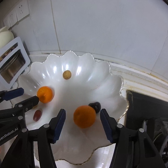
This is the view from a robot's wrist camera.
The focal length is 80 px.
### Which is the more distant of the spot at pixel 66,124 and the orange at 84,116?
spot at pixel 66,124

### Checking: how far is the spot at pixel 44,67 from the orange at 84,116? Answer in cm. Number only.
19.4

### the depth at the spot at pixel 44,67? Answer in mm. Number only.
229

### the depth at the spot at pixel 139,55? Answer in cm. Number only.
18.7

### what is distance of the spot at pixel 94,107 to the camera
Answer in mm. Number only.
168

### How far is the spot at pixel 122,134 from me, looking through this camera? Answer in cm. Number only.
5.8

